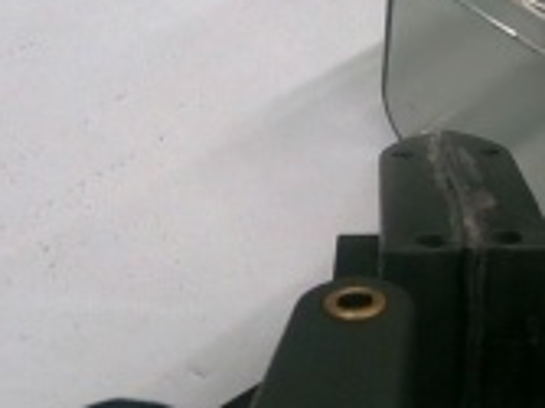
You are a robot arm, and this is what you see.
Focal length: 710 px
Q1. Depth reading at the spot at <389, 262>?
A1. Its depth is about 8.4 centimetres.

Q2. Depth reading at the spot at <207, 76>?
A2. Its depth is about 17.8 centimetres.

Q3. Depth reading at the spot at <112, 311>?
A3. Its depth is about 13.7 centimetres.

